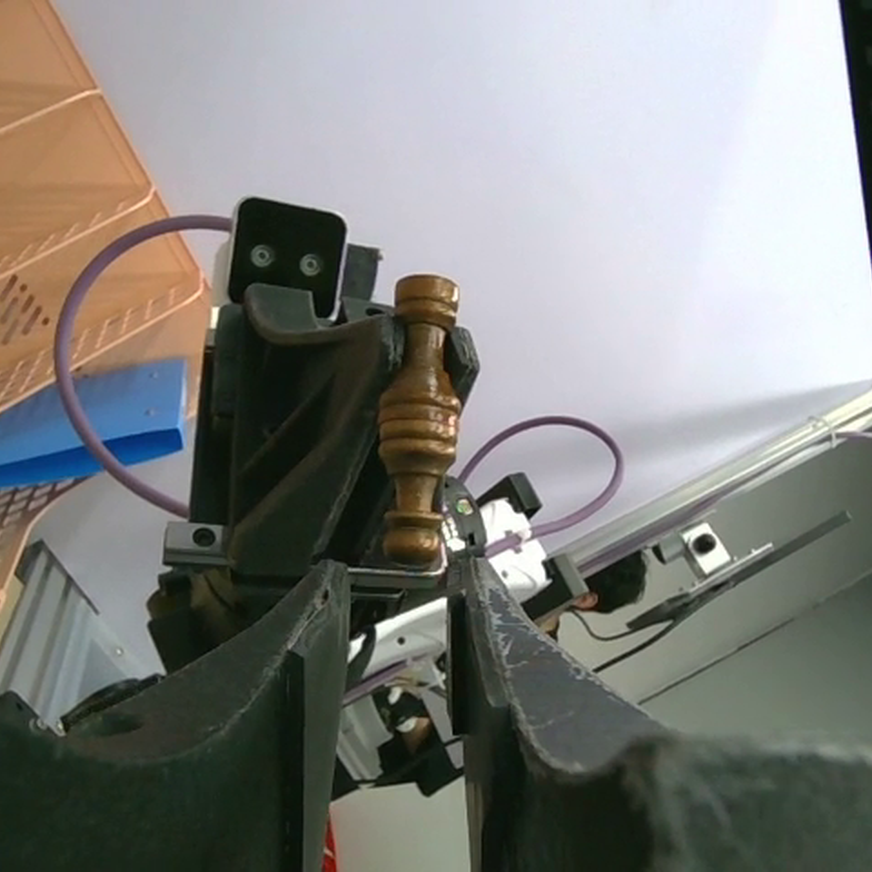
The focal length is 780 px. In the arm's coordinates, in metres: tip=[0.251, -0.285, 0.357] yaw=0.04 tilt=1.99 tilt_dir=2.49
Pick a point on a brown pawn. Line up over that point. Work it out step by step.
Brown pawn: at (418, 404)
Going straight down, the gripper lands at: (408, 575)
Gap right in the picture ≈ -0.028 m
Gap up in the picture ≈ -0.001 m
Picture right, in the arm's axes = (cos(yaw), sin(yaw)) = (cos(0.04), sin(0.04)) = (0.999, 0.040)
Picture up, in the arm's axes = (-sin(yaw), cos(yaw)) = (-0.040, 0.999)
Move = gap right · picture right + gap up · picture up = -0.028 · (0.999, 0.040) + (-0.001) · (-0.040, 0.999) = (-0.028, -0.002) m
Goal = tip + move = (0.251, -0.285) + (-0.028, -0.002) = (0.223, -0.287) m
Length of the move = √((-0.028)² + (-0.002)²) = 0.028 m
Lined up to begin with (within 0.02 m)? 0.028 ≥ 0.02, so no
